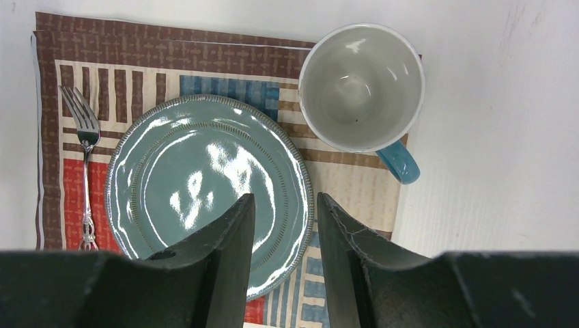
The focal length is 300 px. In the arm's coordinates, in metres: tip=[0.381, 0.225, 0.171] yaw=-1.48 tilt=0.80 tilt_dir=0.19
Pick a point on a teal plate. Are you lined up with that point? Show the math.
Teal plate: at (203, 152)
Going straight down, the gripper lands at: (301, 169)
Offset right in the image ≈ -0.101 m
Offset up in the image ≈ 0.016 m
Image right, in the arm's axes = (cos(yaw), sin(yaw)) = (cos(-1.48), sin(-1.48)) = (0.091, -0.996)
Image up, in the arm's axes = (-sin(yaw), cos(yaw)) = (0.996, 0.091)
Move = offset right · image right + offset up · image up = -0.101 · (0.091, -0.996) + 0.016 · (0.996, 0.091) = (0.007, 0.102) m
Target = tip + move = (0.381, 0.225) + (0.007, 0.102) = (0.388, 0.327) m
Distance to move = √(0.007² + 0.102²) = 0.102 m
Lined up (within 0.02 m)? 0.102 ≥ 0.02, so no
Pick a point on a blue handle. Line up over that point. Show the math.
Blue handle: at (394, 155)
Going straight down, the gripper lands at: (301, 169)
Offset right in the image ≈ 0.071 m
Offset up in the image ≈ 0.018 m
Image right, in the arm's axes = (cos(yaw), sin(yaw)) = (cos(-1.48), sin(-1.48)) = (0.091, -0.996)
Image up, in the arm's axes = (-sin(yaw), cos(yaw)) = (0.996, 0.091)
Move = offset right · image right + offset up · image up = 0.071 · (0.091, -0.996) + 0.018 · (0.996, 0.091) = (0.024, -0.069) m
Target = tip + move = (0.381, 0.225) + (0.024, -0.069) = (0.405, 0.156) m
Distance to move = √(0.024² + (-0.069)²) = 0.073 m
Lined up already (within 0.02 m)? 0.073 ≥ 0.02, so no
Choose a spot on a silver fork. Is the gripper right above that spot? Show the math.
Silver fork: at (83, 114)
Going straight down, the gripper lands at: (301, 169)
Offset right in the image ≈ -0.238 m
Offset up in the image ≈ 0.057 m
Image right, in the arm's axes = (cos(yaw), sin(yaw)) = (cos(-1.48), sin(-1.48)) = (0.091, -0.996)
Image up, in the arm's axes = (-sin(yaw), cos(yaw)) = (0.996, 0.091)
Move = offset right · image right + offset up · image up = -0.238 · (0.091, -0.996) + 0.057 · (0.996, 0.091) = (0.035, 0.242) m
Target = tip + move = (0.381, 0.225) + (0.035, 0.242) = (0.416, 0.467) m
Distance to move = √(0.035² + 0.242²) = 0.245 m
Lined up (within 0.02 m)? 0.245 ≥ 0.02, so no
